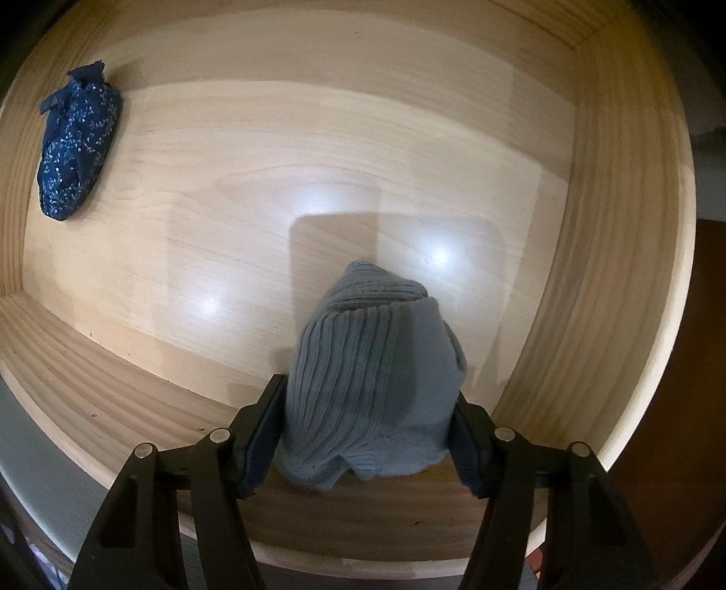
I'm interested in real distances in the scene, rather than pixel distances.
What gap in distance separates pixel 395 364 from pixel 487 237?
0.069 meters

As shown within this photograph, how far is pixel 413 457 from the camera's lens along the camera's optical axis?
0.288ft

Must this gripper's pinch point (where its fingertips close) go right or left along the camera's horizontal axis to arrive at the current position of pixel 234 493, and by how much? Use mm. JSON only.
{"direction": "left", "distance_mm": 36}

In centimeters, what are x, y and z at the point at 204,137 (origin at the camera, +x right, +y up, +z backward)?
(-7.1, 7.6, -9.3)

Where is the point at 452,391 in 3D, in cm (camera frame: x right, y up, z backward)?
(3.0, -2.8, -8.6)

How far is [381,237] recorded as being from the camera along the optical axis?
10.9 cm

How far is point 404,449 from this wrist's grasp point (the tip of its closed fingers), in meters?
0.046

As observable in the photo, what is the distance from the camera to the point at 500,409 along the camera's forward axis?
0.448 feet

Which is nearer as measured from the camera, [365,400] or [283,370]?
[365,400]

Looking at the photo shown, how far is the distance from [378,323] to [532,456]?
0.204 feet

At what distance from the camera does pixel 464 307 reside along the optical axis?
118mm

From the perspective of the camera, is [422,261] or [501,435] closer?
[501,435]

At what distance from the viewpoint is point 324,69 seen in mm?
86

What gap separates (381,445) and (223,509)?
0.184 ft

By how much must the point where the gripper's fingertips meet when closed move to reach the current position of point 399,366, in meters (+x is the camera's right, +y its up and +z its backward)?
(0.010, 0.018, 0.046)

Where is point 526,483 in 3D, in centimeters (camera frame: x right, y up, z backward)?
(4.3, -4.6, -5.2)

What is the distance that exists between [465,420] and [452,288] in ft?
0.184

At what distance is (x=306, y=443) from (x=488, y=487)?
0.062 m

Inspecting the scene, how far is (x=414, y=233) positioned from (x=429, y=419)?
7.1 centimetres

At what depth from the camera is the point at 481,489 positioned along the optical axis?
63 mm

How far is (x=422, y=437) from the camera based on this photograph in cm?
8.7

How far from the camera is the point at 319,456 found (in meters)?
0.089

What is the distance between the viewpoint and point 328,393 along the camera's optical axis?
8.6 cm
